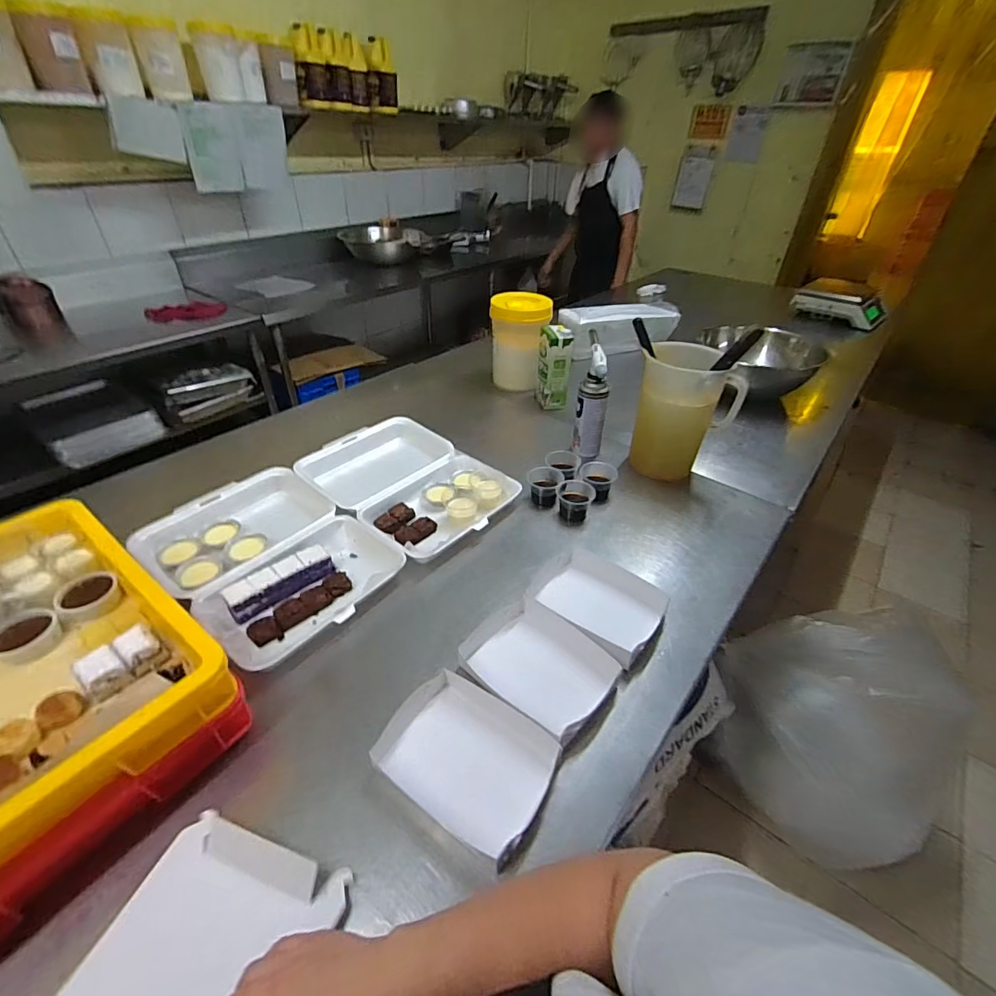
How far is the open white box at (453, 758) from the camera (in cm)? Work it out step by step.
Edges: (390, 720), (535, 818)
Physical span ≈ 20.1 cm
Span in pixels = √((535 − 390)² + (818 − 720)²) = 175 px
Focal length ≈ 480 px
Distance = focal length × physical span / span in pixels = 480 × 20.1 / 175 = 55.1 cm
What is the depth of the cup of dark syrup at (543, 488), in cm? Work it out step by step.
Edges: (545, 466), (545, 510)
Physical span ≈ 8.8 cm
Span in pixels = 510 − 466 = 44 px
Distance = focal length × physical span / span in pixels = 480 × 8.8 / 44 = 96.0 cm
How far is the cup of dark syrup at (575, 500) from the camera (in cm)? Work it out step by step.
Edges: (575, 479), (575, 526)
Physical span ≈ 9.1 cm
Span in pixels = 526 − 479 = 47 px
Distance = focal length × physical span / span in pixels = 480 × 9.1 / 47 = 92.9 cm
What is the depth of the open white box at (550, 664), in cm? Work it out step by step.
Edges: (484, 623), (599, 709)
Physical span ≈ 19.0 cm
Span in pixels = √((599 − 484)² + (709 − 623)²) = 144 px
Distance = focal length × physical span / span in pixels = 480 × 19.0 / 144 = 63.3 cm
